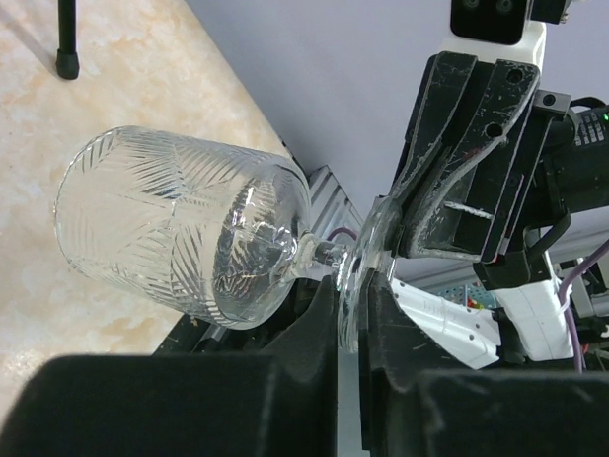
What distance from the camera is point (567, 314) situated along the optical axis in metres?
0.40

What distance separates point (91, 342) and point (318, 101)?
477 millimetres

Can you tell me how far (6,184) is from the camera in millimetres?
373

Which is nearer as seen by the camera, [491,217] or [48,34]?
[491,217]

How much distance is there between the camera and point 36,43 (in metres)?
0.43

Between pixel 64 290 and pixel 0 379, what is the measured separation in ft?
1.27

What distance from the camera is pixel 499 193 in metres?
0.21

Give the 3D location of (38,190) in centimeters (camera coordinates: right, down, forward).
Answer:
(-22.5, -3.3, 39.0)

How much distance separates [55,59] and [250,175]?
0.39 m

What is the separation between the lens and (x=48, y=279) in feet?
1.23

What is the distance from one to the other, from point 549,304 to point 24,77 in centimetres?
52.1

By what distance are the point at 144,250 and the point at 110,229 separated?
0.049 feet

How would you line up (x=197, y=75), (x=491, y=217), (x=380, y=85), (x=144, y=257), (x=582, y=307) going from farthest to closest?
(x=582, y=307), (x=380, y=85), (x=197, y=75), (x=491, y=217), (x=144, y=257)

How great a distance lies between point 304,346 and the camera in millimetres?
84

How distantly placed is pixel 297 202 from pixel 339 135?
0.58m

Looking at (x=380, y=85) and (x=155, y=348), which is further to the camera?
(x=380, y=85)

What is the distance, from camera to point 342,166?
2.451ft

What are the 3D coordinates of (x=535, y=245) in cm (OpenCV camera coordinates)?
(18.2, 1.3, 31.5)

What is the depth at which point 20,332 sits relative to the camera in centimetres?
35.0

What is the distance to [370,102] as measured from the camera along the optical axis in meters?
0.66

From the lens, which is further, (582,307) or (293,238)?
(582,307)

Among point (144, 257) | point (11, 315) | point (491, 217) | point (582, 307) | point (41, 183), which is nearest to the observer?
point (144, 257)

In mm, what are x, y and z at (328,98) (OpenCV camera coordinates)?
(40, -209, 682)
